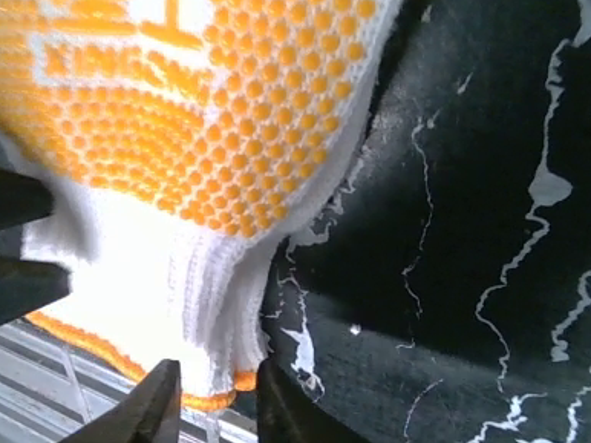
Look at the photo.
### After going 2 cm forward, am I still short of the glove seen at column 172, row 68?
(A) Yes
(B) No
A

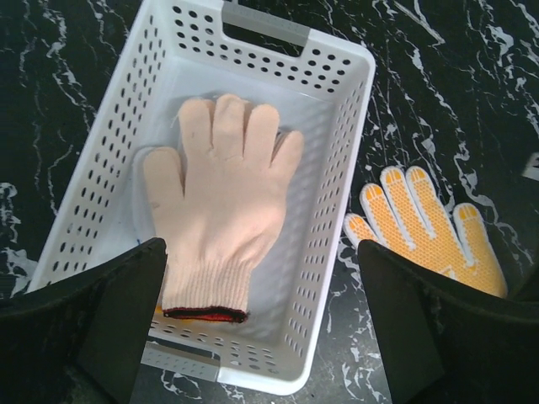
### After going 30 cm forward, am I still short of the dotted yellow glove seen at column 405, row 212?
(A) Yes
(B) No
B

